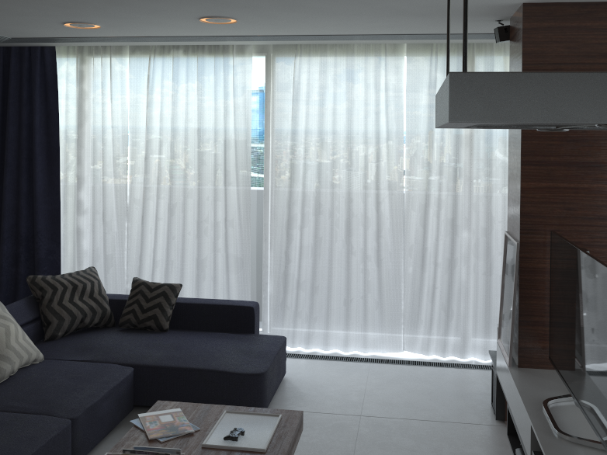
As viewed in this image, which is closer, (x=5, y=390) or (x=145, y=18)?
(x=5, y=390)

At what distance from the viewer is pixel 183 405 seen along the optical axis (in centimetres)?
382

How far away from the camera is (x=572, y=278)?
328 centimetres

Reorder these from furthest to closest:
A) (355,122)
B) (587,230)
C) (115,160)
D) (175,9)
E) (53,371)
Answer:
(115,160) → (355,122) → (53,371) → (175,9) → (587,230)

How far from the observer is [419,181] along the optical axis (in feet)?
18.5

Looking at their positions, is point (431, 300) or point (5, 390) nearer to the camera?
point (5, 390)

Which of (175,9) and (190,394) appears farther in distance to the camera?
(190,394)

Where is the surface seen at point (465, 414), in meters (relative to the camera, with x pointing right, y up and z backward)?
(1.05, -1.20, -4.63)

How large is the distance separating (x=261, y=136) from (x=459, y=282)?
2.05 m

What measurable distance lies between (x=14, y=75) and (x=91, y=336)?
252 cm

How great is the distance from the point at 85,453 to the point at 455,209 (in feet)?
10.5

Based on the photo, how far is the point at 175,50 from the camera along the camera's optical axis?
5788 millimetres

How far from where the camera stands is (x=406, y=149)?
18.3 ft

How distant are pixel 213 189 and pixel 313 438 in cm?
243

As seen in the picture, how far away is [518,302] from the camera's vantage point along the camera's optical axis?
395 cm

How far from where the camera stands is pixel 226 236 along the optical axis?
232 inches

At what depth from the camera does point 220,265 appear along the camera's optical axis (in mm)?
6003

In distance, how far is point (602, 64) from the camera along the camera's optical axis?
3686mm

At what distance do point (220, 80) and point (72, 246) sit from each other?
2.01m

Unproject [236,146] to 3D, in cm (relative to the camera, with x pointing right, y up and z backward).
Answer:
(-57, 69, -581)

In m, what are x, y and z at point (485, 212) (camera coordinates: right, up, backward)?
(1.46, 0.12, -5.51)

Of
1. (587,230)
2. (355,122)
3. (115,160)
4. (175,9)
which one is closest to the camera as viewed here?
(587,230)

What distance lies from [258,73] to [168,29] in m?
1.14
